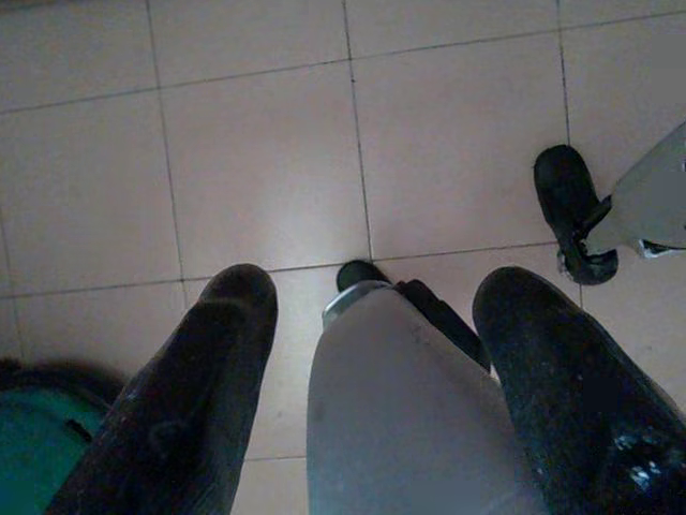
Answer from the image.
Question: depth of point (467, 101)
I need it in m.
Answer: 0.589 m

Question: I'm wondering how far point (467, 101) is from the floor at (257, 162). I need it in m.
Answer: 0.305 m

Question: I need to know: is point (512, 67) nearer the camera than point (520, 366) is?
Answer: no

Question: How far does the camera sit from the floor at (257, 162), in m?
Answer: 0.622 m

